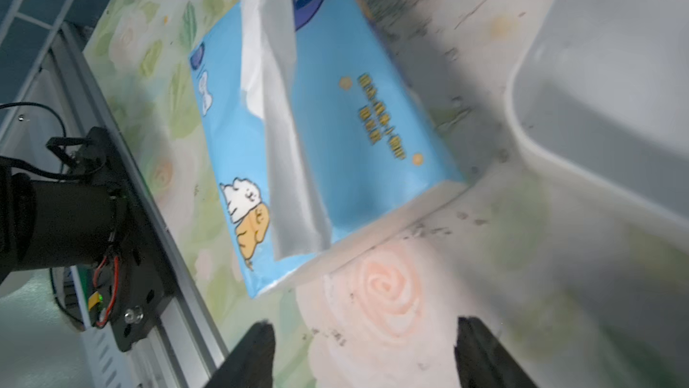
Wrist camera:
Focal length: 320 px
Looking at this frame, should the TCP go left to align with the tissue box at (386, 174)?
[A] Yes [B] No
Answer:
B
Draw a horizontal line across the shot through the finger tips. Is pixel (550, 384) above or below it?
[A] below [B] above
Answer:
A
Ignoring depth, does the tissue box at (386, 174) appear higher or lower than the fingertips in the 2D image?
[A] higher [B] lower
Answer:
A
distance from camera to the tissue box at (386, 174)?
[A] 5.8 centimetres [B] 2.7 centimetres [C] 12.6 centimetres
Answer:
C
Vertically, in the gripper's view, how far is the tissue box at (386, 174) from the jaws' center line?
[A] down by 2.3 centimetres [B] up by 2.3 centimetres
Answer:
B
